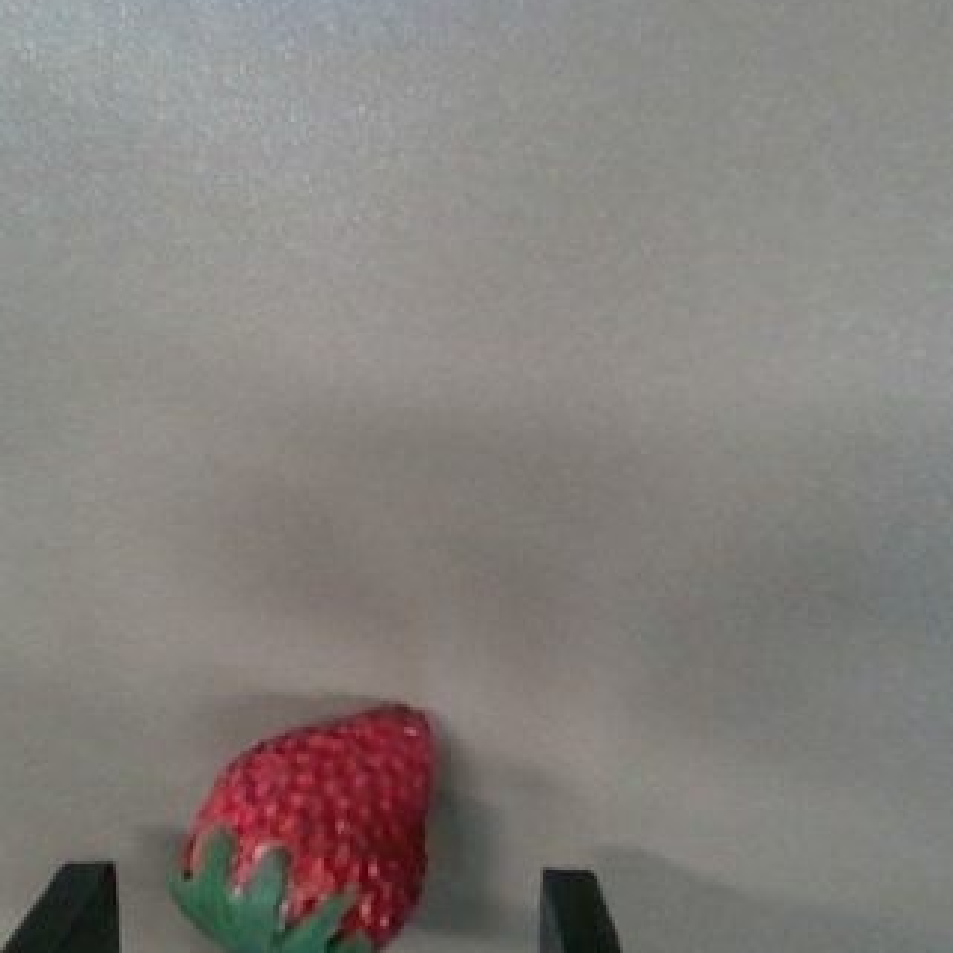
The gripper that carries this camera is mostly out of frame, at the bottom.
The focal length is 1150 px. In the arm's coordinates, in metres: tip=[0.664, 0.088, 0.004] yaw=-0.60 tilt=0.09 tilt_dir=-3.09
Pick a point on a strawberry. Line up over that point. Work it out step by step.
Strawberry: pixel (301, 874)
Spot straight below the gripper: (335, 924)
Gap right in the picture: about -0.001 m
Gap up in the picture: about 0.020 m
Picture right, in the arm's axes = (cos(yaw), sin(yaw)) = (cos(-0.60), sin(-0.60)) = (0.825, -0.565)
Picture up, in the arm's axes = (-sin(yaw), cos(yaw)) = (0.565, 0.825)
Move = gap right * picture right + gap up * picture up = -0.001 * (0.825, -0.565) + 0.020 * (0.565, 0.825) = (0.010, 0.017) m
Goal = tip + move = (0.664, 0.088) + (0.010, 0.017) = (0.674, 0.105) m
Length of the move = sqrt(0.010^2 + 0.017^2) = 0.01972 m
Lined up before the move (within 0.02 m)? 0.01972 < 0.02, so yes
